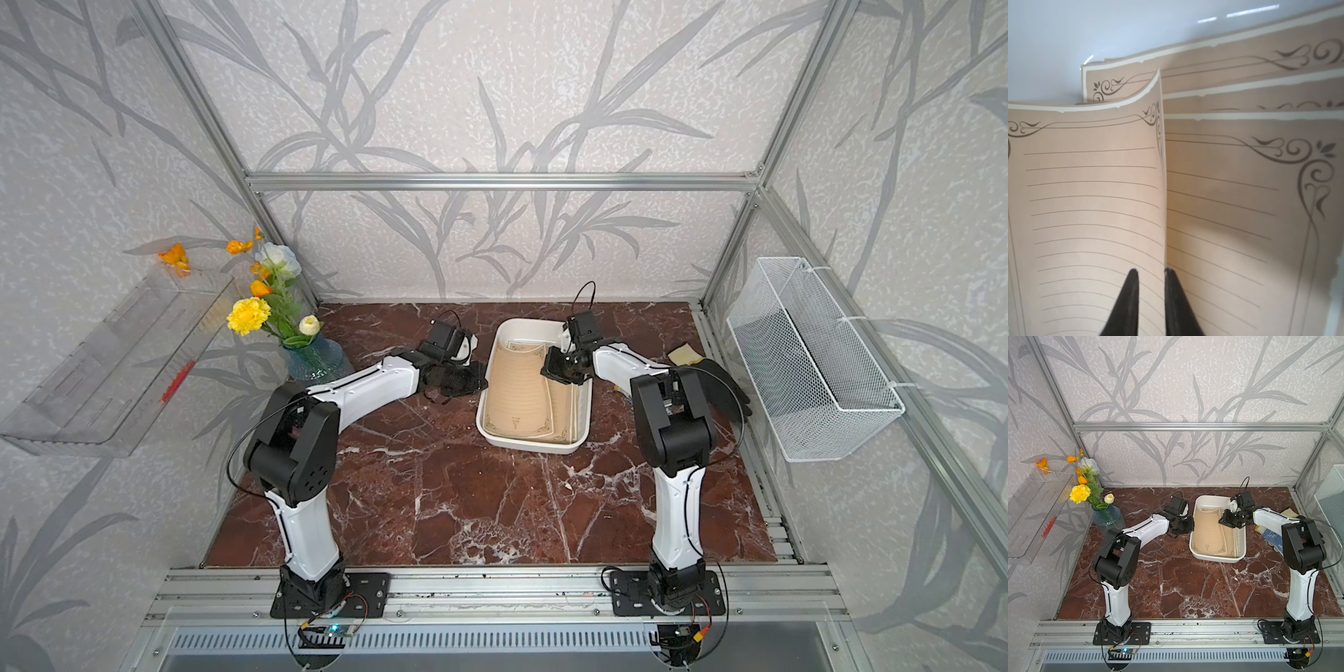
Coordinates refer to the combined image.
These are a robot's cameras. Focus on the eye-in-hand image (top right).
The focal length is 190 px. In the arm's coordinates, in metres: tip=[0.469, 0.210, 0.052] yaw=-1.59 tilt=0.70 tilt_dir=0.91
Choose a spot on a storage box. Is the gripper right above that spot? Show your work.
Storage box: pixel (1062, 32)
Going straight down, the gripper lands at: (1185, 245)
Offset right in the image ≈ -0.075 m
Offset up in the image ≈ 0.134 m
Image right, in the arm's axes = (cos(yaw), sin(yaw)) = (cos(-1.59), sin(-1.59)) = (-0.019, -1.000)
Image up, in the arm's axes = (-sin(yaw), cos(yaw)) = (1.000, -0.019)
Move = offset right * image right + offset up * image up = -0.075 * (-0.019, -1.000) + 0.134 * (1.000, -0.019) = (0.135, 0.072) m
New position = tip + move = (0.469, 0.210) + (0.135, 0.072) = (0.604, 0.282) m
Distance to move = sqrt(0.135^2 + 0.072^2) = 0.153 m
Lined up (within 0.02 m)? 0.153 >= 0.02, so no
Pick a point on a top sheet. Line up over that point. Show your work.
Top sheet: pixel (1090, 218)
Going straight down, the gripper lands at: (1185, 245)
Offset right in the image ≈ -0.082 m
Offset up in the image ≈ 0.005 m
Image right, in the arm's axes = (cos(yaw), sin(yaw)) = (cos(-1.59), sin(-1.59)) = (-0.019, -1.000)
Image up, in the arm's axes = (-sin(yaw), cos(yaw)) = (1.000, -0.019)
Move = offset right * image right + offset up * image up = -0.082 * (-0.019, -1.000) + 0.005 * (1.000, -0.019) = (0.007, 0.082) m
New position = tip + move = (0.469, 0.210) + (0.007, 0.082) = (0.476, 0.292) m
Distance to move = sqrt(0.007^2 + 0.082^2) = 0.082 m
Lined up to begin with (within 0.02 m)? 0.082 >= 0.02, so no
